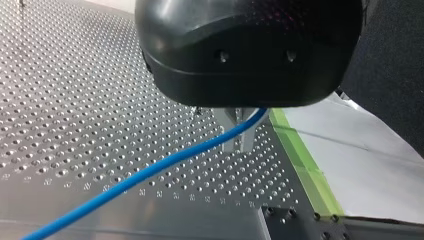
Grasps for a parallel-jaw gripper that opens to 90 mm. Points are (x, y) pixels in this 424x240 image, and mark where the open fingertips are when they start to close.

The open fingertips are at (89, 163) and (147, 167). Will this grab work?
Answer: No

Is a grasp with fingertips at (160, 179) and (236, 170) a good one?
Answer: Yes

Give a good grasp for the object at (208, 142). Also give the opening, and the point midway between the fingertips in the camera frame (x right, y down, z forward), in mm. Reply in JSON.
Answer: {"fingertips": [[177, 169], [220, 173]], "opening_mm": 26, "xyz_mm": [-9, 25, 177]}

